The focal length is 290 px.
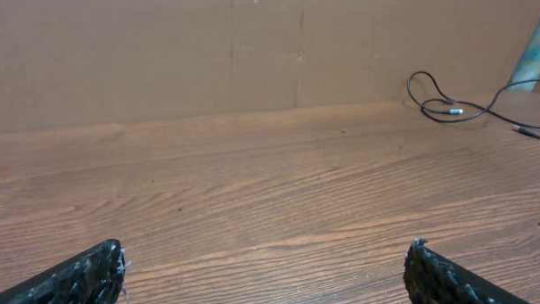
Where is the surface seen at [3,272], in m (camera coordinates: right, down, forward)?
(-0.256, 0.115, 0.274)

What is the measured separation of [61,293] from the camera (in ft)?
0.216

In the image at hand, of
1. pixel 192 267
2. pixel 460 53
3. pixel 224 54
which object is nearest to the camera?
pixel 192 267

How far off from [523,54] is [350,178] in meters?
0.781

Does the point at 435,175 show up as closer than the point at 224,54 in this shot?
Yes

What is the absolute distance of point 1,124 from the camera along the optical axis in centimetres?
51.5

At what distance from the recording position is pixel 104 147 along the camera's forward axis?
487mm

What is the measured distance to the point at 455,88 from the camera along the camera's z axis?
2.629 feet

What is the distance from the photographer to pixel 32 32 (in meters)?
0.469

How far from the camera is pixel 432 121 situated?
0.632m

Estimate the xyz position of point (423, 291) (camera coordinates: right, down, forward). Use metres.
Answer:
(0.046, 0.042, 0.086)

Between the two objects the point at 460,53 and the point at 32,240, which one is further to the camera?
the point at 460,53

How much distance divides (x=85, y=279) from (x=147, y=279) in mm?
228

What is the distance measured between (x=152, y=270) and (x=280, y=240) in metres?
0.134

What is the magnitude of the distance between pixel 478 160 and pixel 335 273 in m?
0.370

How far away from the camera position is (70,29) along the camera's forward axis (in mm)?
482

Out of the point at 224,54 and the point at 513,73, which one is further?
the point at 513,73

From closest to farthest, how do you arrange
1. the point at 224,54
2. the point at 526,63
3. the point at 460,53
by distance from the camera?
the point at 224,54, the point at 460,53, the point at 526,63

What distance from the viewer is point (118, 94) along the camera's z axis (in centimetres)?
55.1

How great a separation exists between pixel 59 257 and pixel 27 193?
14.6 cm

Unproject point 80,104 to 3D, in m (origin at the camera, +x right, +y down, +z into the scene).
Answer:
(-0.356, -0.089, 0.540)

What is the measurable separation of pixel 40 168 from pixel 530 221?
67.6 cm

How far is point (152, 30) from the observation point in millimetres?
520
